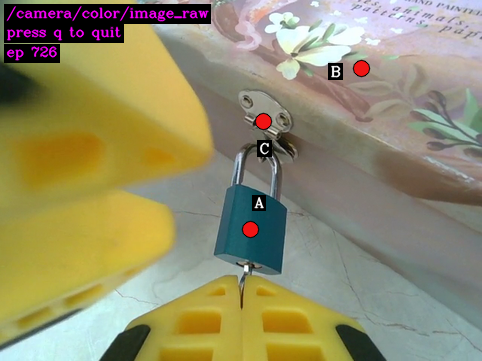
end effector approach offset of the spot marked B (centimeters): 2.9
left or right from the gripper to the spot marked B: right
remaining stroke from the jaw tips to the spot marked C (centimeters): 3.5
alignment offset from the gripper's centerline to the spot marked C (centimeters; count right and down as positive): 0.8, -4.5
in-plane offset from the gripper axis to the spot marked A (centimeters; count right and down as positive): 0.2, -1.9
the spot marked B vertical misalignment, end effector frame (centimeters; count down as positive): -6.4
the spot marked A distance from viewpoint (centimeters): 9.1
